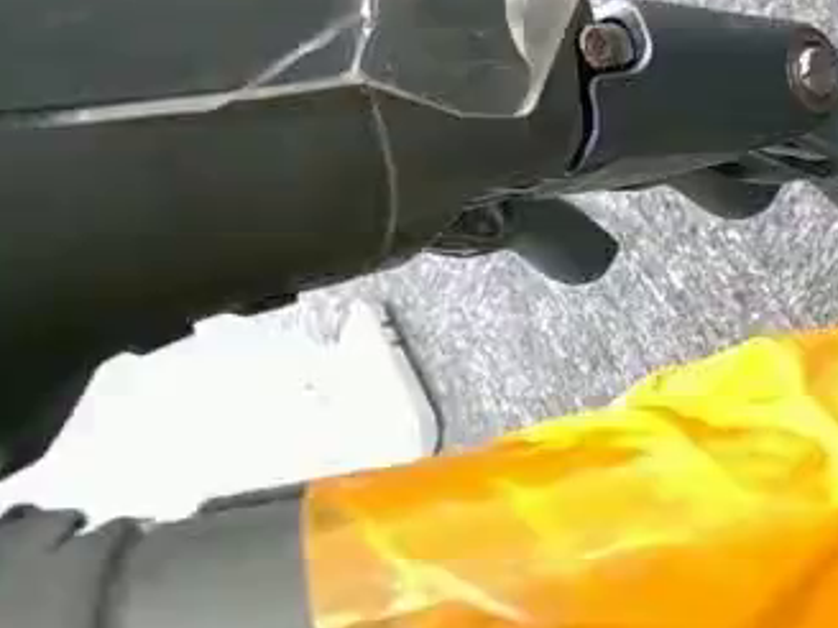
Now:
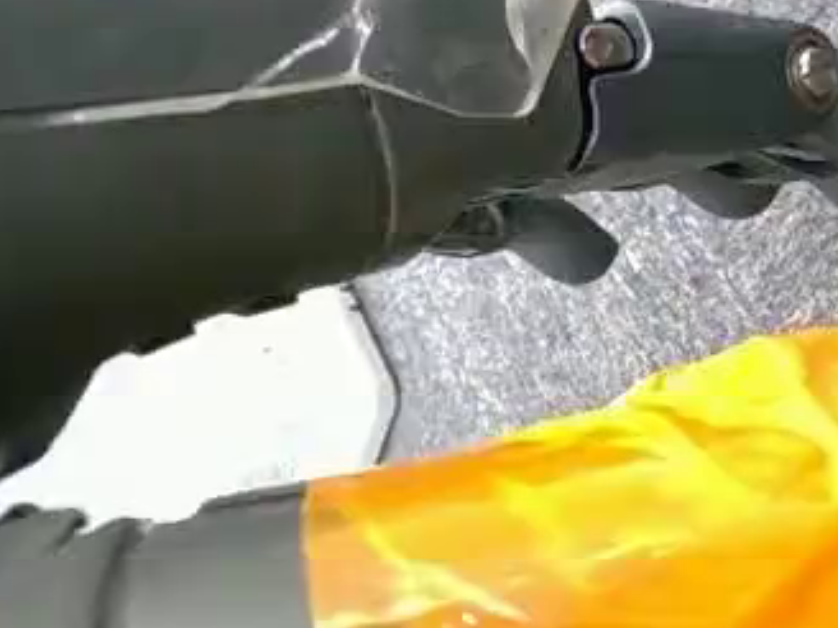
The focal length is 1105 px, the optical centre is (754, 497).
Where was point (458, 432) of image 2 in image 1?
hidden
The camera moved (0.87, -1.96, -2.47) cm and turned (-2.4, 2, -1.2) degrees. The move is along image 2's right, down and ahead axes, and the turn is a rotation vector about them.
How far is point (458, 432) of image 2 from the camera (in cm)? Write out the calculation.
Match in image 1: hidden, so can't triangulate
Depth by eye ≈ 116.8 cm
